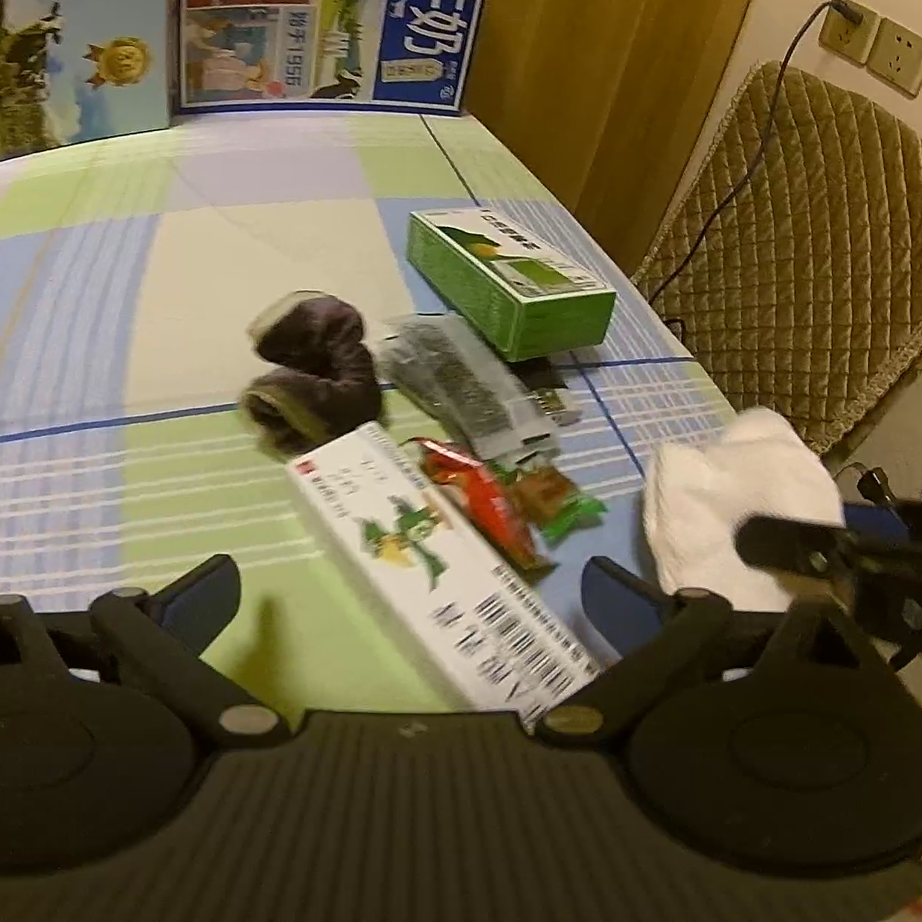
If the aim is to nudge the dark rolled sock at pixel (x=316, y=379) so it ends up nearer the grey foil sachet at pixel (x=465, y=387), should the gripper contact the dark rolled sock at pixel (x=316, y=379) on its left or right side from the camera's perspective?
left
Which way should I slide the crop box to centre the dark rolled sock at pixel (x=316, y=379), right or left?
left
